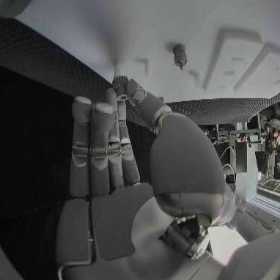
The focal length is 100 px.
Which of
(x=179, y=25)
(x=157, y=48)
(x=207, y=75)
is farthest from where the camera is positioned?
(x=207, y=75)

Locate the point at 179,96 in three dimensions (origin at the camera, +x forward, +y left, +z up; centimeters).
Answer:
(20.1, -8.9, 7.7)

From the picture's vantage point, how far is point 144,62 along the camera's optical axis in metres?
0.11

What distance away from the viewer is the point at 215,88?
0.473 ft

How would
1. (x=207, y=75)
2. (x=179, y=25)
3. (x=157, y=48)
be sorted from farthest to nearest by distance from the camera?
(x=207, y=75) > (x=157, y=48) > (x=179, y=25)

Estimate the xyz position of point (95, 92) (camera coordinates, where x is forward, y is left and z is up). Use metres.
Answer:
(0.192, 0.098, 0.081)

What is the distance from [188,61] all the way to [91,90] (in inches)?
7.36

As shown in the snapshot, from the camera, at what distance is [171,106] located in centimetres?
27.4

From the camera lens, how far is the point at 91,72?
0.13 metres

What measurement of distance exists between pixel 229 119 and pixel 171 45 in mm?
499

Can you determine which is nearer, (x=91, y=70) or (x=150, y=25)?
(x=150, y=25)

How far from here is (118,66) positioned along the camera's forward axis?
0.373ft

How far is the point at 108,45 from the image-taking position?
0.08 metres

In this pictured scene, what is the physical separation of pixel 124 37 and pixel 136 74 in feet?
0.20

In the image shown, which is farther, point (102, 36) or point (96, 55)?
point (96, 55)

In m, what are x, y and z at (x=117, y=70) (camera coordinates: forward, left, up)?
(0.110, 0.029, 0.071)

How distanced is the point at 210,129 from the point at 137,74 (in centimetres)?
131.0

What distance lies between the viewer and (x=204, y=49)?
75mm

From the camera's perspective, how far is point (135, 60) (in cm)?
10.6

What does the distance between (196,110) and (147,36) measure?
0.943ft

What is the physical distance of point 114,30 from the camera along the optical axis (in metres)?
0.07

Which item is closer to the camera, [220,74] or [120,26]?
[120,26]
